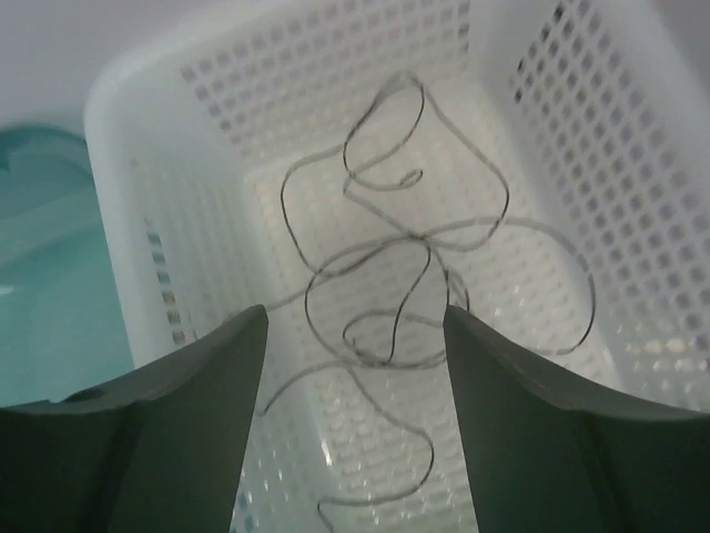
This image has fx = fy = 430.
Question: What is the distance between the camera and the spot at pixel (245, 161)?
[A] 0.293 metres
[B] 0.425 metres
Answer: [A] 0.293 metres

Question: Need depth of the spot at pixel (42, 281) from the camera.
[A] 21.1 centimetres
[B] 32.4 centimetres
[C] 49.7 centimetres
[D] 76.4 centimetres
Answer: [B] 32.4 centimetres

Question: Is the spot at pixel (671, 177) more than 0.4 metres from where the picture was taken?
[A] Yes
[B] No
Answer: [B] No

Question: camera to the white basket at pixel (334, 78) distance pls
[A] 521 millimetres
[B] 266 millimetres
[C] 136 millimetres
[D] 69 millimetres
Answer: [B] 266 millimetres

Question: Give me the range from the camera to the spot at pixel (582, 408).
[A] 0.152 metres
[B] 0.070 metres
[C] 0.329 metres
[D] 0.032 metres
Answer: [B] 0.070 metres

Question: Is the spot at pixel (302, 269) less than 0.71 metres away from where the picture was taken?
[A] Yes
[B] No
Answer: [A] Yes

